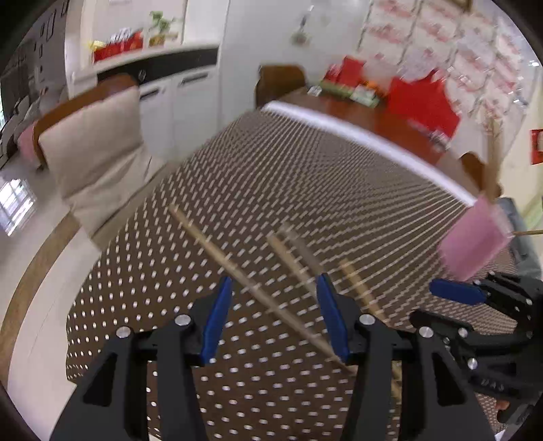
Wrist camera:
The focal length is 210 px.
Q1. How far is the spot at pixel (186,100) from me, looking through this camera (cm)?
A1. 99.7 centimetres

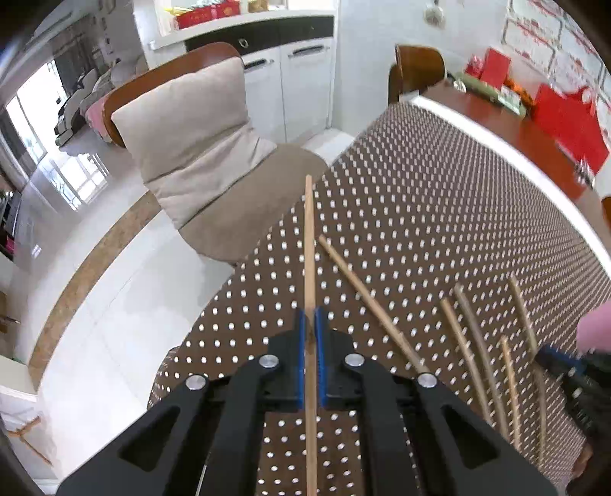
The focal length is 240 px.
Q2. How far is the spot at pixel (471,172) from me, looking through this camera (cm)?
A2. 24.3 centimetres

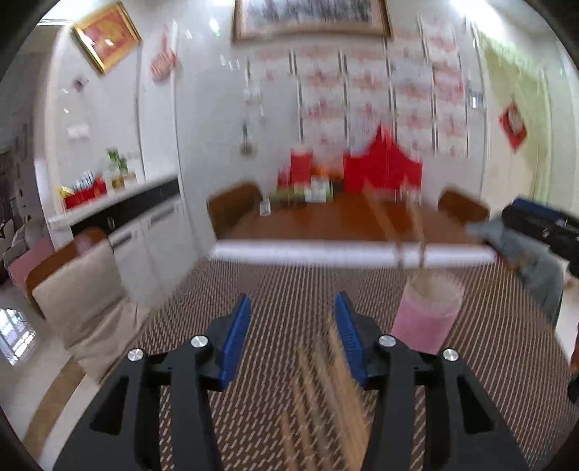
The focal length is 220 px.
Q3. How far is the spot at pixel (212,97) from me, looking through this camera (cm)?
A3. 111.3 centimetres

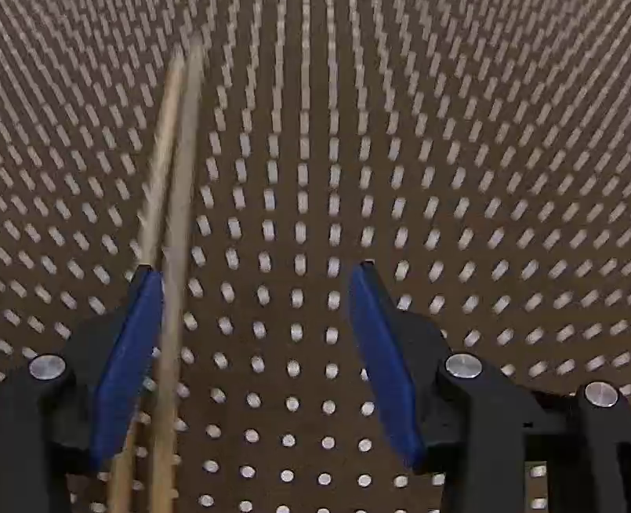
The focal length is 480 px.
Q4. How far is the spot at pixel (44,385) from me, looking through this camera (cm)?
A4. 7.4 centimetres

